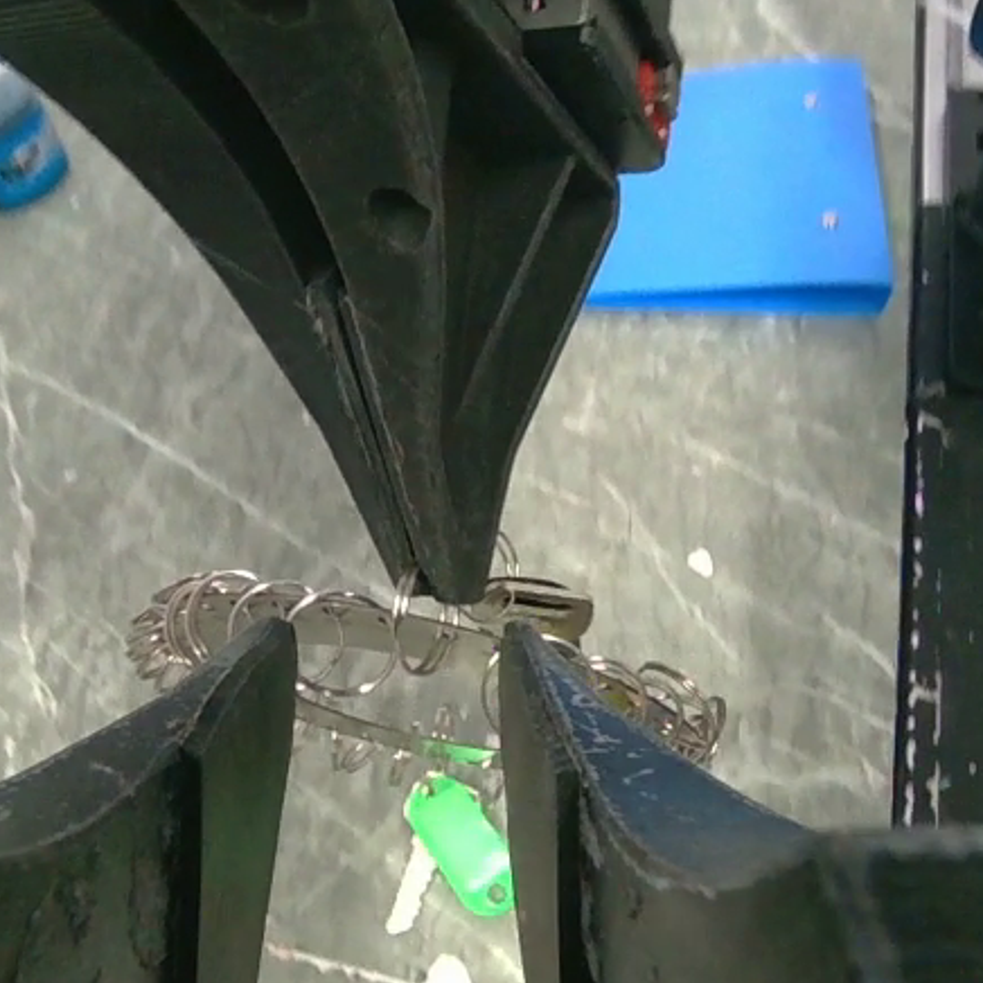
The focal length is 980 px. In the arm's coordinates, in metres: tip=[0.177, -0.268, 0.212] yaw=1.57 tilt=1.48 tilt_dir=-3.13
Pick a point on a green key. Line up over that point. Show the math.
Green key: at (481, 880)
Spot straight below the gripper: (493, 918)
Error right in the picture ~ -0.004 m
Error up in the picture ~ 0.010 m
Picture right, in the arm's axes = (cos(yaw), sin(yaw)) = (cos(1.57), sin(1.57)) = (0.001, 1.000)
Picture up, in the arm's axes = (-sin(yaw), cos(yaw)) = (-1.000, 0.001)
Move = error right * picture right + error up * picture up = -0.004 * (0.001, 1.000) + 0.010 * (-1.000, 0.001) = (-0.010, -0.004) m
New position = tip + move = (0.177, -0.268) + (-0.010, -0.004) = (0.167, -0.272) m
Distance to move = sqrt((-0.010)**2 + (-0.004)**2) = 0.011 m
Lined up already (within 0.02 m)? 0.011 < 0.02, so yes
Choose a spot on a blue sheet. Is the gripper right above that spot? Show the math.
Blue sheet: at (751, 226)
Spot straight below the gripper: (493, 918)
Error right in the picture ~ 0.127 m
Error up in the picture ~ 0.293 m
Picture right, in the arm's axes = (cos(yaw), sin(yaw)) = (cos(1.57), sin(1.57)) = (0.001, 1.000)
Picture up, in the arm's axes = (-sin(yaw), cos(yaw)) = (-1.000, 0.001)
Move = error right * picture right + error up * picture up = 0.127 * (0.001, 1.000) + 0.293 * (-1.000, 0.001) = (-0.293, 0.127) m
New position = tip + move = (0.177, -0.268) + (-0.293, 0.127) = (-0.116, -0.141) m
Distance to move = sqrt((-0.293)**2 + 0.127**2) = 0.319 m
Lined up (within 0.02 m)? 0.319 >= 0.02, so no
